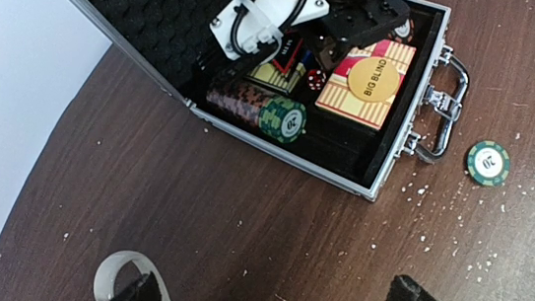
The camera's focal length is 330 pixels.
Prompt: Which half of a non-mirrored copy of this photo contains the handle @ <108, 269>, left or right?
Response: Left

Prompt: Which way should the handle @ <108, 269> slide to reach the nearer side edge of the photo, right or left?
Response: Left

